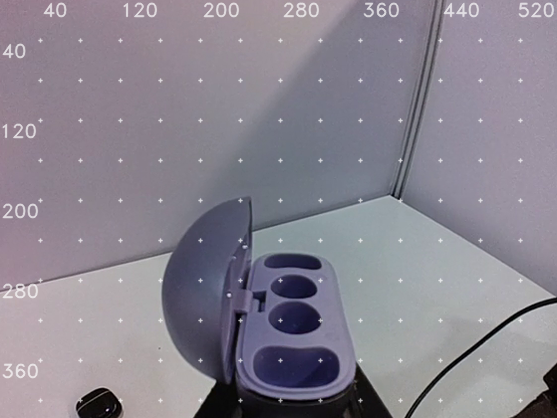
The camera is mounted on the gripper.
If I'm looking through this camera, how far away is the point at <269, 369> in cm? 7.1
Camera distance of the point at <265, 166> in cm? 67.3
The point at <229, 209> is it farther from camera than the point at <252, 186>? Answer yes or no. no
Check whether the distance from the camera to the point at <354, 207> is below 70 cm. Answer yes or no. no
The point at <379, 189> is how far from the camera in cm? 96.2
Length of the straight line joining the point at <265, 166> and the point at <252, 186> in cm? 4.8
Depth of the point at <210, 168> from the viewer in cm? 59.8
